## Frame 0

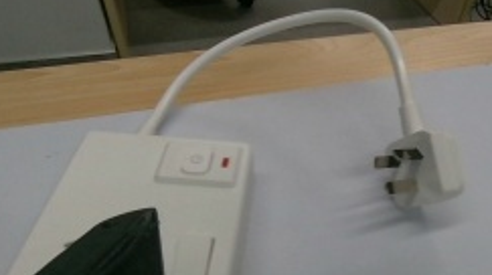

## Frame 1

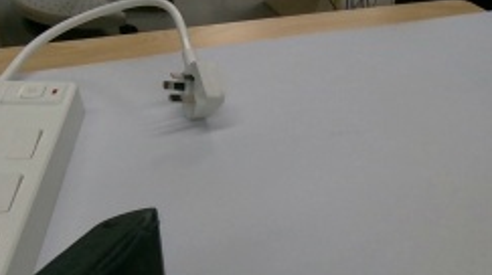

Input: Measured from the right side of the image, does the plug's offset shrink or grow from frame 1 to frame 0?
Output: shrink
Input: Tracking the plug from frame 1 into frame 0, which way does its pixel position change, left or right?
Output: right
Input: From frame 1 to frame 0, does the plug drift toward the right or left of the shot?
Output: right
